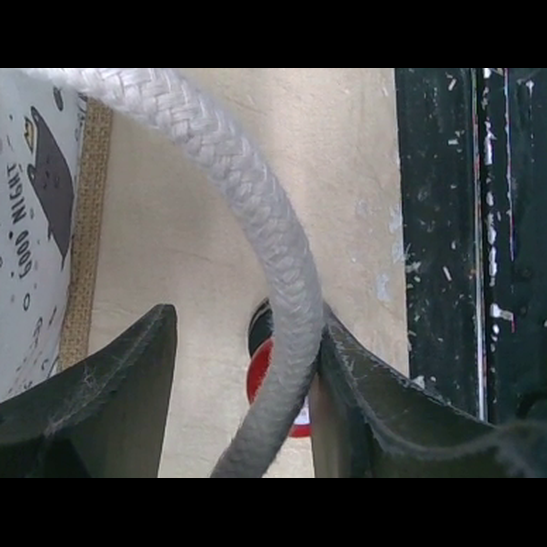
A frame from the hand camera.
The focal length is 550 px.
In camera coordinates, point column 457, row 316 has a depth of 275mm.
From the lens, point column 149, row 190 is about 249mm away.
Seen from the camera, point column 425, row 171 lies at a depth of 264mm.
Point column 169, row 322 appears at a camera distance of 148mm.
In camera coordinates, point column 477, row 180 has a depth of 257mm.
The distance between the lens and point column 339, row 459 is 100mm.
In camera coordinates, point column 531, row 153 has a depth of 242mm.
